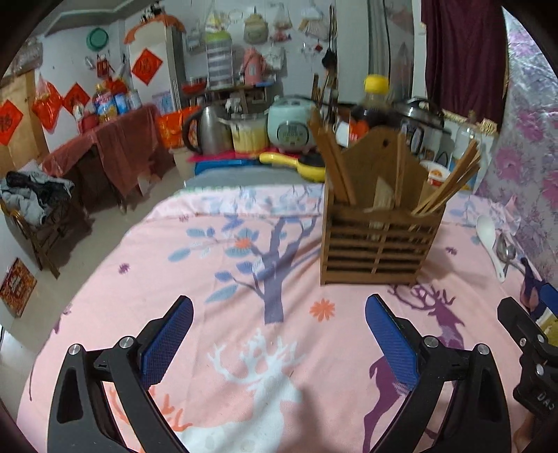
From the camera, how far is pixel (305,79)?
68.8 inches

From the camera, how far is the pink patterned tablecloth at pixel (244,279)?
11.2 inches

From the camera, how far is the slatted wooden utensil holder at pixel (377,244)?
9.2 inches

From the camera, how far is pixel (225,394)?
6.4 inches

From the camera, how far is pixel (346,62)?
56.4 inches

